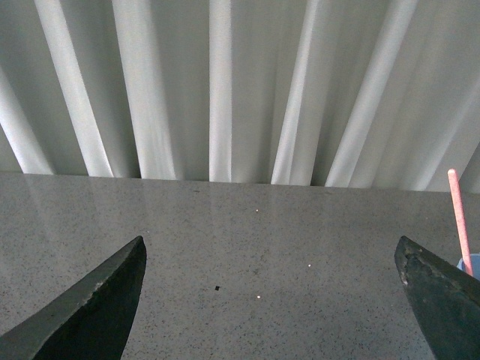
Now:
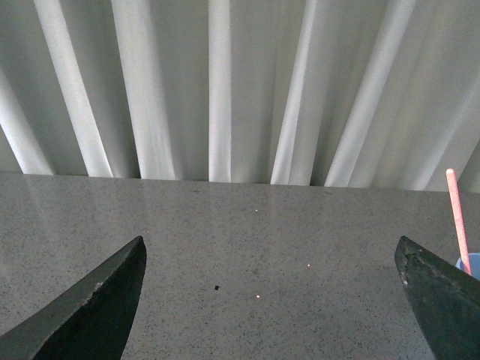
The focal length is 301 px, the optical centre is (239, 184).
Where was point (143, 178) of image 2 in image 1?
[143, 177]
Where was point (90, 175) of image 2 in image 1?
[90, 174]
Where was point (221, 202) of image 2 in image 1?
[222, 202]
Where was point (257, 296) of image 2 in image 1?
[258, 297]
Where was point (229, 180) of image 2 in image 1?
[230, 180]
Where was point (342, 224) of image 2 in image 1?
[343, 224]
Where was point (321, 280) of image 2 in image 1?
[322, 280]
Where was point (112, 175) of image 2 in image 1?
[112, 175]
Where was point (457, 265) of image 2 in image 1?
[459, 266]
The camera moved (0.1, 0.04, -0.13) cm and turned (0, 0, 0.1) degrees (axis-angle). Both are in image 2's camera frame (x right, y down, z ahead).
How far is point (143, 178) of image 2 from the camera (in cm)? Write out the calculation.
Match in image 1: (143, 177)
Lens distortion: small
Without the rotation = (143, 177) rotated by (0, 0, -0.1) degrees = (143, 177)
Shift in y = 177 - 178 = -1 px, too small to triangulate
Depth ≈ 66.4 cm
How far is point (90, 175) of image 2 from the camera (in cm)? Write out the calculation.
Match in image 1: (90, 174)
Lens distortion: small
Without the rotation = (90, 174) rotated by (0, 0, -0.1) degrees = (90, 174)
Shift in y = 174 - 175 = -1 px, too small to triangulate
Depth ≈ 67.0 cm
